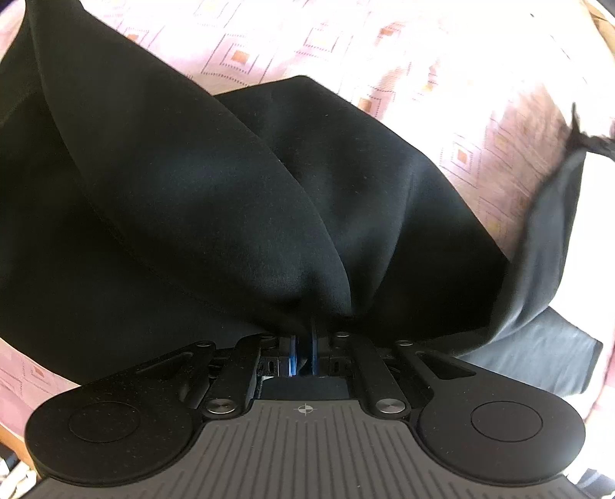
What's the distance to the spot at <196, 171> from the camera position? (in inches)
Estimated at 3.8 inches.
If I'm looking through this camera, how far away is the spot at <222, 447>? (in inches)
I'd estimate 1.8 inches.
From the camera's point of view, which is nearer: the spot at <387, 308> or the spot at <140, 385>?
The spot at <140, 385>, I think.
